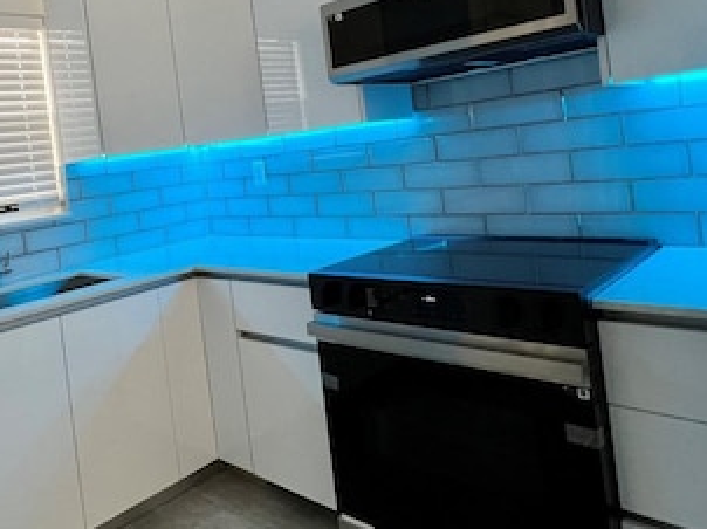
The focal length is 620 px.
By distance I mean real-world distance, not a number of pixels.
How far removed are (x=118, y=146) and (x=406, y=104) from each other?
1143mm

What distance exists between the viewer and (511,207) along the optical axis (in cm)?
230

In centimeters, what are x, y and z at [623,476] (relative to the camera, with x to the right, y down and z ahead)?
(55, 44, 166)

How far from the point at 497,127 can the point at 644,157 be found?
43 cm

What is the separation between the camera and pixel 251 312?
226 cm

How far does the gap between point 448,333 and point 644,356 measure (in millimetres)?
411

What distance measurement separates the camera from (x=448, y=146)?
237 centimetres

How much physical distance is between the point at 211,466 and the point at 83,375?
0.83m

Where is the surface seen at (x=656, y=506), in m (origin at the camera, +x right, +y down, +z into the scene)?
(0.60, 0.49, 1.64)

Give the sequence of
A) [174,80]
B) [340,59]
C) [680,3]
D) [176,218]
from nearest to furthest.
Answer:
[680,3], [340,59], [174,80], [176,218]

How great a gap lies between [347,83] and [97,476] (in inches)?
63.1

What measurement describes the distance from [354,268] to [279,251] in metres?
0.65

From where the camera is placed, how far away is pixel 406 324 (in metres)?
1.81

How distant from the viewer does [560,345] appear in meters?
1.60

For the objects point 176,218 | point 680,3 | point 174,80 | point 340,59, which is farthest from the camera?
point 176,218

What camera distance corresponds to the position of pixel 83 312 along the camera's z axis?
6.70ft

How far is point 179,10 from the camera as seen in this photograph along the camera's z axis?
235 cm

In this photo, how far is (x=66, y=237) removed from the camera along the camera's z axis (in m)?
2.54

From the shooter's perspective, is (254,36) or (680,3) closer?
(680,3)

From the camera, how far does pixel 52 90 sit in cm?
249

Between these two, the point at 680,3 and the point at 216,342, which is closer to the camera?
the point at 680,3

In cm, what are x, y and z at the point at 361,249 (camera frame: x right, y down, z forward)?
(0, -8, 251)
